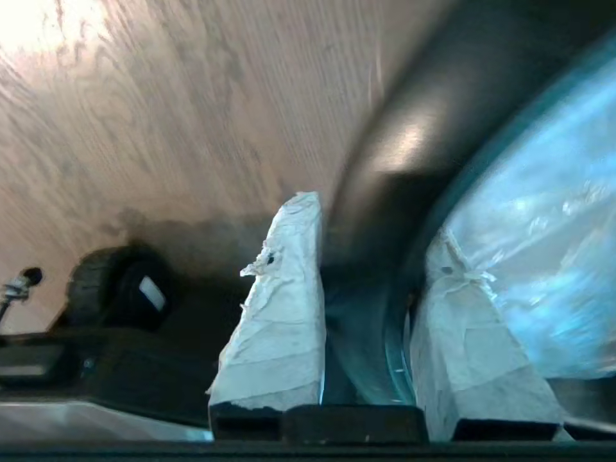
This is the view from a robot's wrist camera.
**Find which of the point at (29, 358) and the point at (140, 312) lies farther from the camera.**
I think the point at (140, 312).

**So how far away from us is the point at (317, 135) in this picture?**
The depth is 43.9 centimeters.

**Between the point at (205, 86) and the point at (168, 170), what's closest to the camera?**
The point at (205, 86) is closer.

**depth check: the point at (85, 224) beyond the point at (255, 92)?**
Yes.

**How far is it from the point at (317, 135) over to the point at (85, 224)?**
They're about 37.8 centimeters apart.

